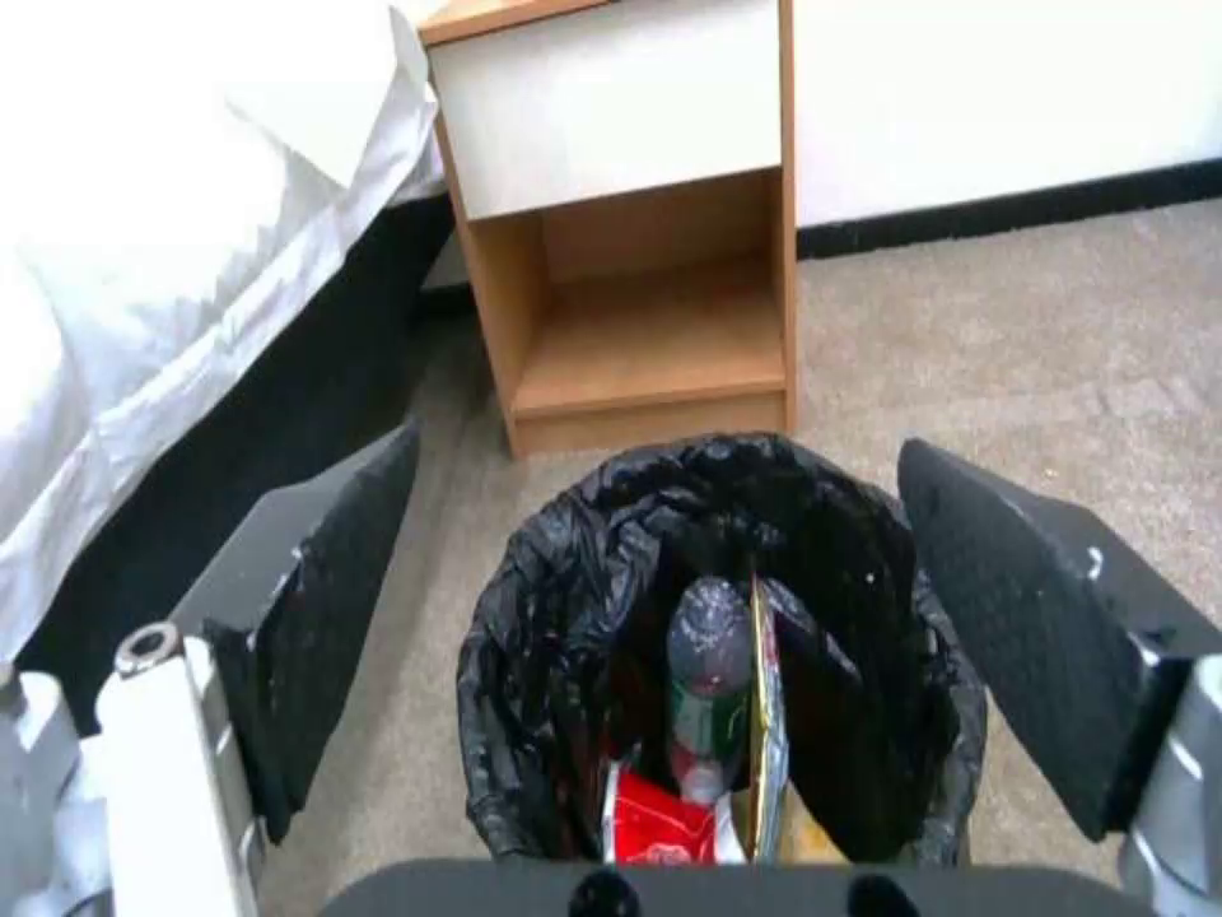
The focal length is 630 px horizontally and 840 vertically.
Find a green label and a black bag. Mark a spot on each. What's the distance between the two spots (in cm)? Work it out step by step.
Green label: pixel (707, 724), depth ≈ 41.3 cm
Black bag: pixel (561, 660), depth ≈ 40.6 cm
Offset across the image ≈ 10.1 cm
Depth offset = 41.3 - 40.6 = 0.7 cm
Total distance = √(offset across the image² + depth offset²) = √(10.1² + 0.7²) = 10.1 cm
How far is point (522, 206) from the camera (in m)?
0.723
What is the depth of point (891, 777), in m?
0.364
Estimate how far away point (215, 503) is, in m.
0.492
